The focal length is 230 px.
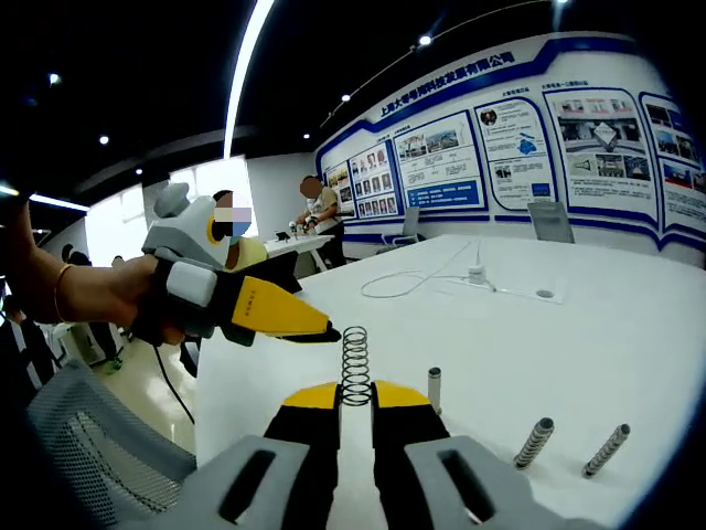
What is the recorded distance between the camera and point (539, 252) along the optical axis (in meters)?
0.607

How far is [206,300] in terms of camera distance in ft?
0.354

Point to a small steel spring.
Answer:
(355, 362)

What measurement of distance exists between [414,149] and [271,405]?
2.875 m

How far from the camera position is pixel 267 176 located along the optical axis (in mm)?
4107

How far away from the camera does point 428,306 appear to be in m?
0.431

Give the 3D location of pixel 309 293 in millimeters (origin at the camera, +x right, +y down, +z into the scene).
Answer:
(-133, 55, 637)

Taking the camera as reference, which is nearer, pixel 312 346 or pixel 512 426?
pixel 512 426

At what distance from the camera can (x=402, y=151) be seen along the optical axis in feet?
8.566

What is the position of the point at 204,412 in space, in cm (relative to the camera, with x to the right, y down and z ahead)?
(-19.9, 18.2, 21.4)

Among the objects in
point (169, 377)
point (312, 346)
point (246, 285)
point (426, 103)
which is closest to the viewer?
point (246, 285)

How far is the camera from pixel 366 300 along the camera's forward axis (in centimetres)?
51.8

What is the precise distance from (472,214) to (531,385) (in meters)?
2.307

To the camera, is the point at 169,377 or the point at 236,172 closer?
the point at 169,377

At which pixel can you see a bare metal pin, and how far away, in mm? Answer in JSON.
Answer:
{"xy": [435, 390], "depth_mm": 178}

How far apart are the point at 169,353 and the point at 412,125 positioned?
3.892 m

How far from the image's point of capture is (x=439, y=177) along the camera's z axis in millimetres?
2309

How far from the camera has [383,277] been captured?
2.157ft

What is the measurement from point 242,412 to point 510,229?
91.33 inches

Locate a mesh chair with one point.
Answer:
[88,442]
